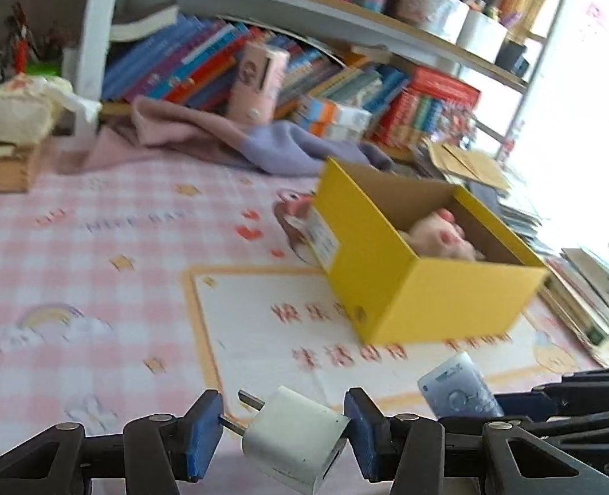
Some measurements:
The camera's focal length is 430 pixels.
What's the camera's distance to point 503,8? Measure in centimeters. 83.0cm
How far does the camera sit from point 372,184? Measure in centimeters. 58.0cm
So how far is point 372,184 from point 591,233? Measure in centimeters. 133.2cm
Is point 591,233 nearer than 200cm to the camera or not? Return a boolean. true
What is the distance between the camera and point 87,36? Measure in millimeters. 576mm
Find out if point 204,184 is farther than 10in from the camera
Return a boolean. true
